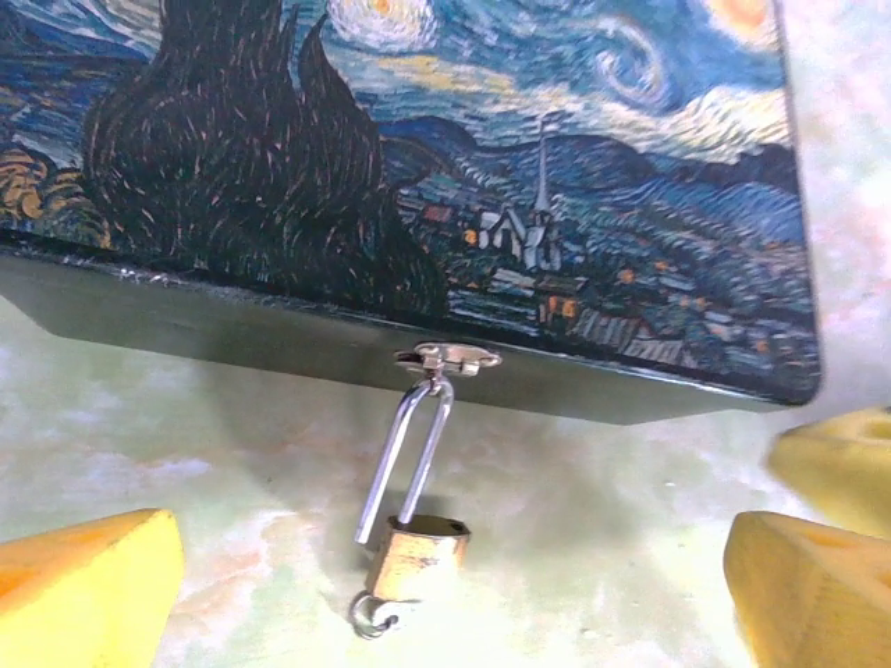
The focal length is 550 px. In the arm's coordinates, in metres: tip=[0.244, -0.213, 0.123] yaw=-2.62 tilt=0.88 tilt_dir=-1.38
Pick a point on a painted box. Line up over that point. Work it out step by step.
Painted box: at (536, 180)
Going straight down, the gripper lands at: (360, 504)
Gap right in the picture ≈ 0.033 m
Gap up in the picture ≈ 0.086 m
Picture right, in the arm's axes = (cos(yaw), sin(yaw)) = (cos(-2.62), sin(-2.62)) = (-0.867, -0.498)
Picture up, in the arm's axes = (-sin(yaw), cos(yaw)) = (0.498, -0.867)
Move = gap right · picture right + gap up · picture up = 0.033 · (-0.867, -0.498) + 0.086 · (0.498, -0.867) = (0.014, -0.091) m
Goal = tip + move = (0.244, -0.213) + (0.014, -0.091) = (0.258, -0.304) m
Distance to move = √(0.014² + (-0.091)²) = 0.092 m
Lined up before the move (within 0.02 m)? 0.092 ≥ 0.02, so no
